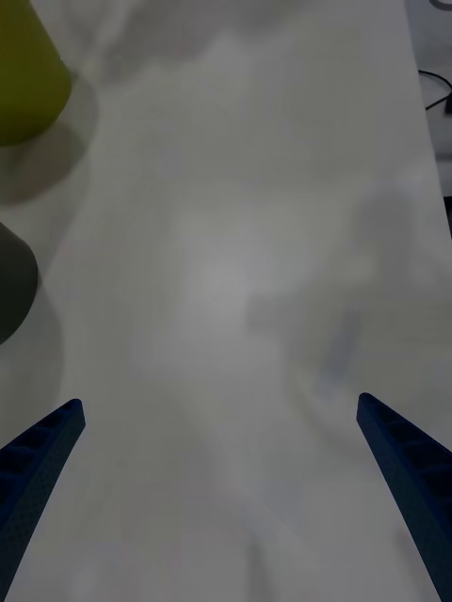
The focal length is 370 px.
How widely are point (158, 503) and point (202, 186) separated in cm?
32.1

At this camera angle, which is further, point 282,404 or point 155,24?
point 155,24

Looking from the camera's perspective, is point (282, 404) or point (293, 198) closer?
point (282, 404)

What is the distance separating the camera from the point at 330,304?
34.2 cm

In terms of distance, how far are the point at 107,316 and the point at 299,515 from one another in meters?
0.26

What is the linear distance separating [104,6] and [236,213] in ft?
1.37

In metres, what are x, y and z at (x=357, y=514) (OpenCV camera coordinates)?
(0.103, 0.166, 0.286)

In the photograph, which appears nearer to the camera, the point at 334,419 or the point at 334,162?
the point at 334,419

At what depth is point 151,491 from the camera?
0.33 metres

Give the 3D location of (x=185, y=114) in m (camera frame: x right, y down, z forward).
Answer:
(-0.047, -0.230, 0.448)

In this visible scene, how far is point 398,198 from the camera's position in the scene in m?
0.36

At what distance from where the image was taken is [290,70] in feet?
1.42

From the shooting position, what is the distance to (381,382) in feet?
1.03

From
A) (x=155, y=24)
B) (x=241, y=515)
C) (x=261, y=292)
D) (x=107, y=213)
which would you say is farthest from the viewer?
(x=155, y=24)

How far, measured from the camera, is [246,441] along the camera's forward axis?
321mm

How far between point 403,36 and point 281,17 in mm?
148

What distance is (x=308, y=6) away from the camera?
0.45 meters

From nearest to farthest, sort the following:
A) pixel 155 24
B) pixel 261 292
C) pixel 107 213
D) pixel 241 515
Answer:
pixel 241 515 → pixel 261 292 → pixel 107 213 → pixel 155 24

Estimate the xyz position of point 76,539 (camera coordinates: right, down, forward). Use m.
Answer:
(-0.131, 0.210, 0.325)

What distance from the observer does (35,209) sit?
1.533 ft

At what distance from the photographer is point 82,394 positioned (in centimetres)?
37.1

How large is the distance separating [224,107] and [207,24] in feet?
0.45

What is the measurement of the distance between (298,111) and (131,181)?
8.16 inches
